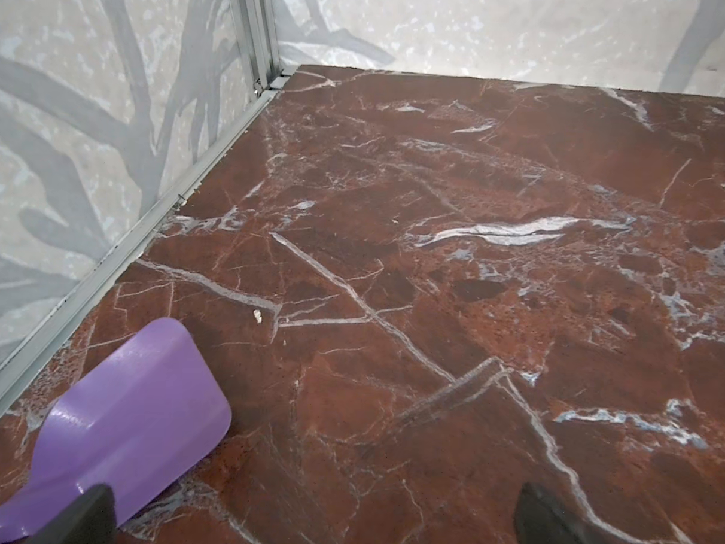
Ignoring left-right and up-down, how far ahead of the fingers along the gripper's axis is the purple scoop at [143, 415] in millimeters?

68

Are the gripper and the purple scoop at [143, 415] aligned to within 35mm?

no

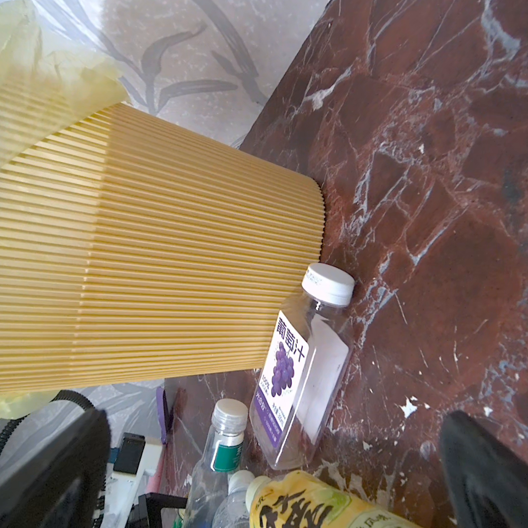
Ignoring left-right and up-down, how far ahead of the fingers along the gripper's axis is the yellow-labelled bottle at [297, 501] in millimeters?

65

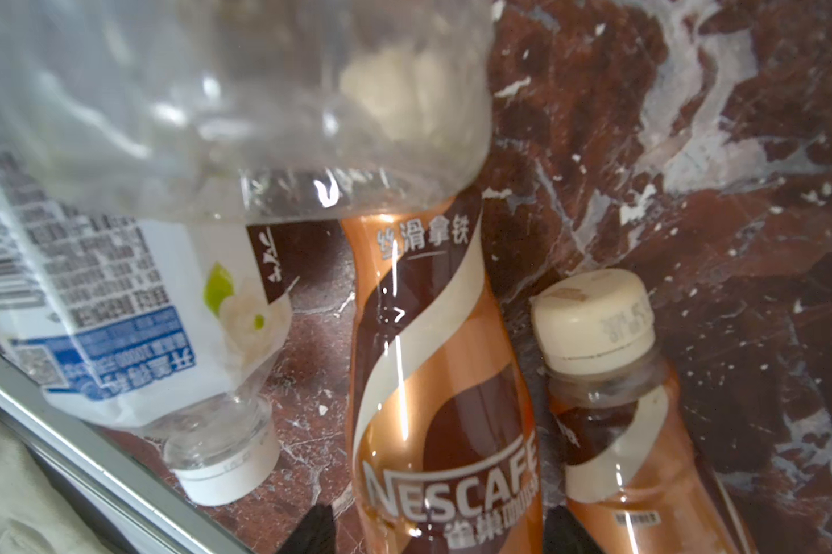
Ignoring left-right and up-down, how far ahead of the fingers along the gripper's axis is the brown bottle at [442, 422] in millimeters?

9

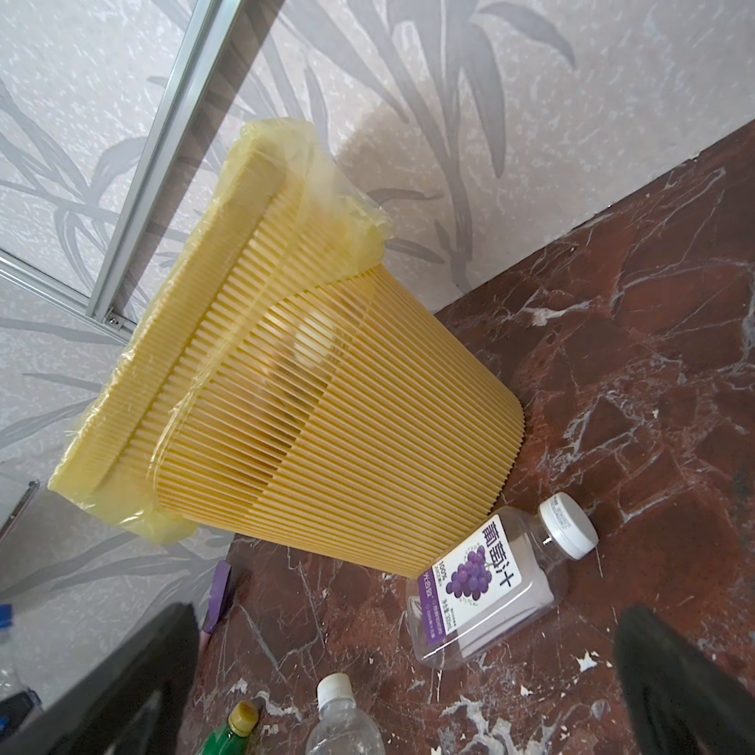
Ignoring left-right and up-down, how far ahead of the fingers along the gripper's axis is the grape-label bottle at [497, 580] in millimeters?

147

